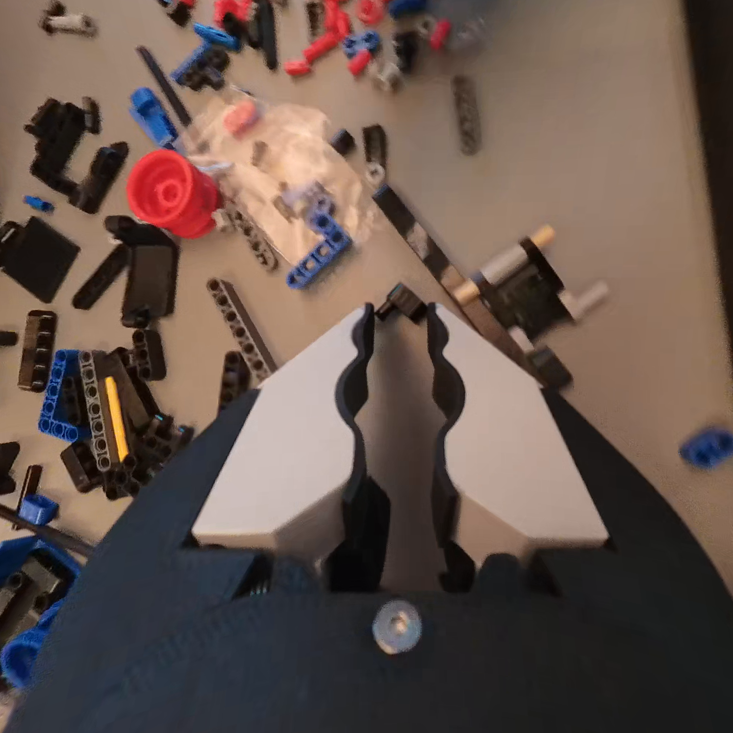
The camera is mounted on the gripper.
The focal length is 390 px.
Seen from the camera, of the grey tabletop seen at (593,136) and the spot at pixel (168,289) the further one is the spot at pixel (168,289).
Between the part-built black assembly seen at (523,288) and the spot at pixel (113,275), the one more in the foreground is the part-built black assembly seen at (523,288).
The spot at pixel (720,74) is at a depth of 11.2 cm.
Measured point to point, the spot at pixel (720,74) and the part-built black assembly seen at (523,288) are 9.0 cm apart.
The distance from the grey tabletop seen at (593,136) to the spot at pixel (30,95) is 27.3 cm.
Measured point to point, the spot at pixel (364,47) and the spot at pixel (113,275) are 15.1 cm apart.
